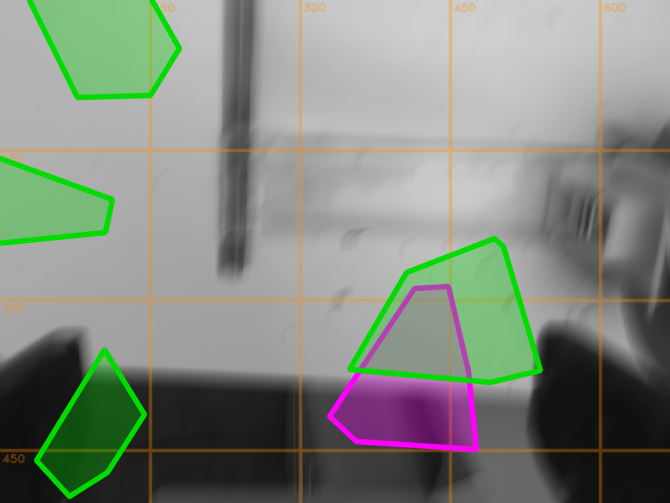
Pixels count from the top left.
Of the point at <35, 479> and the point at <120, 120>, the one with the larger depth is the point at <120, 120>.
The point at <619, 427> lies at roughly 10 centimeters from the camera.
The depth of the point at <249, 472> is 112 centimeters.
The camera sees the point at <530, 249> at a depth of 25 centimeters.
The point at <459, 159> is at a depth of 23 centimeters.
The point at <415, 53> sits 22 centimeters from the camera.
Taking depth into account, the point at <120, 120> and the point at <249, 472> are 100 centimeters apart.
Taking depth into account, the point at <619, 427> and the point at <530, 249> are 16 centimeters apart.
